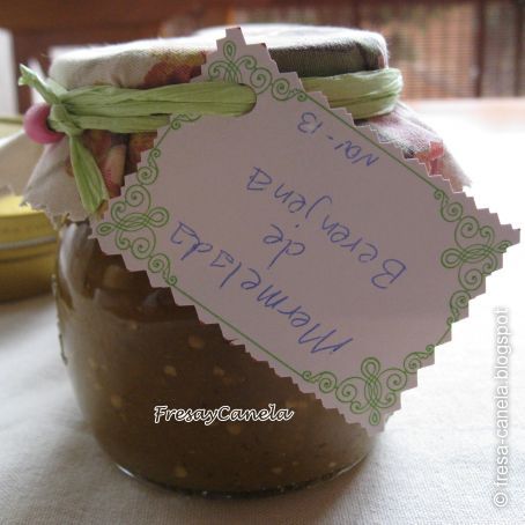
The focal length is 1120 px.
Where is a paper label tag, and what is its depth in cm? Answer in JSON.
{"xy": [304, 237], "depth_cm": 22.7}
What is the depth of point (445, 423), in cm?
28.4
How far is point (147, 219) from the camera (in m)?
0.227
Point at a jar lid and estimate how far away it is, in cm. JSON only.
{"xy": [198, 45], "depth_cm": 23.3}
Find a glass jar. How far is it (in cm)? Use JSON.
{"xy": [172, 338], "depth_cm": 23.5}
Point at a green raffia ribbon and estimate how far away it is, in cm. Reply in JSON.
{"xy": [185, 101], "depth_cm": 22.2}
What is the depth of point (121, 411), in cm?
25.2
